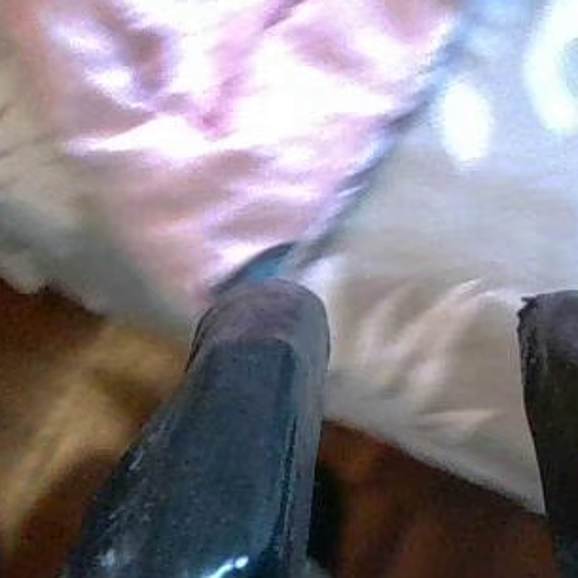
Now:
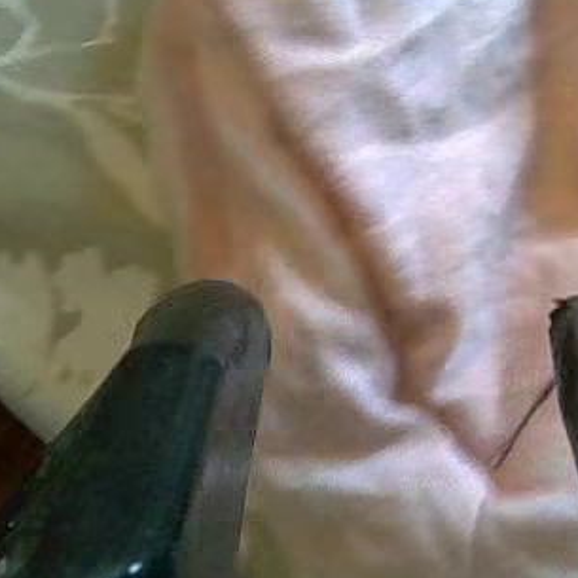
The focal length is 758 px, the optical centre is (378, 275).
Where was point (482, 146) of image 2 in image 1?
out of view
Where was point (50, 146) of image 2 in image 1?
out of view
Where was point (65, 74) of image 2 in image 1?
out of view
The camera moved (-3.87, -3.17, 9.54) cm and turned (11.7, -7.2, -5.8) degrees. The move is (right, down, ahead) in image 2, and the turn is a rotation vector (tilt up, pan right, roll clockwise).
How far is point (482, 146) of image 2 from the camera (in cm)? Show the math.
Same point in image 1: out of view, so can't triangulate
Depth by eye ≈ 13.2 cm
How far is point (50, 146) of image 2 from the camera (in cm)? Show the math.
Same point in image 1: out of view, so can't triangulate
Depth by eye ≈ 17.4 cm
